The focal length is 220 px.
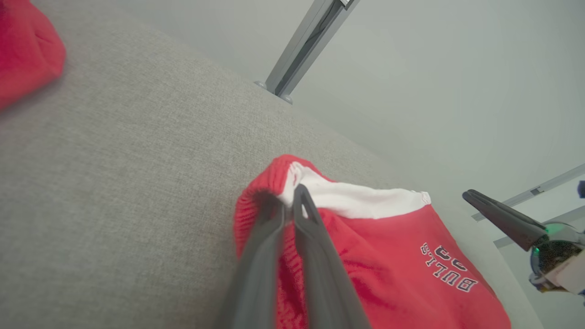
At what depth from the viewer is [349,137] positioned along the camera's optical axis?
697mm

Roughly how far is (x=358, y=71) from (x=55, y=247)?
60.1 cm

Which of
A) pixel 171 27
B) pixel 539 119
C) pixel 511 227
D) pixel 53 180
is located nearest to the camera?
pixel 53 180

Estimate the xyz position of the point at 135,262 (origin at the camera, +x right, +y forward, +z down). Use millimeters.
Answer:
(-72, 100, 40)

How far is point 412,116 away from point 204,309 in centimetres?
69.2

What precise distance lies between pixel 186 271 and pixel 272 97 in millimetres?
232

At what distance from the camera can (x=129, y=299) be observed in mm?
92

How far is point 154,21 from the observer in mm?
458

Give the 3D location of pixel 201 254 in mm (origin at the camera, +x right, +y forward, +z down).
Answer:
(-48, 118, 42)

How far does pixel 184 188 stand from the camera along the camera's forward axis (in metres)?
0.135

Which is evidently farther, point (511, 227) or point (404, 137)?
point (404, 137)

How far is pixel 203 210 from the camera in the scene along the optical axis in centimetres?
13.3

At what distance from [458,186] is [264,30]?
86.1 centimetres

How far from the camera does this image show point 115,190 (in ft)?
0.368

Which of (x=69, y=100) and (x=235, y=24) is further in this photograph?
(x=235, y=24)

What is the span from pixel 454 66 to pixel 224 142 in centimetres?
61.5

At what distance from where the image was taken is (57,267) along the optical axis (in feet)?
0.276

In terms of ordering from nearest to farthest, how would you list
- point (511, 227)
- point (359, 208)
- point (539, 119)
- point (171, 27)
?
point (359, 208) < point (511, 227) < point (171, 27) < point (539, 119)

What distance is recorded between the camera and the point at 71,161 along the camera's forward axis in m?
0.108

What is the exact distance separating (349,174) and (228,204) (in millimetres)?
162

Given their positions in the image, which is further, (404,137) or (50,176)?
(404,137)

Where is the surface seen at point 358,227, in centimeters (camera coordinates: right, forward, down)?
(5.5, 18.9, 4.4)

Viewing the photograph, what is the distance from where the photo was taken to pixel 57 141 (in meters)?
0.109
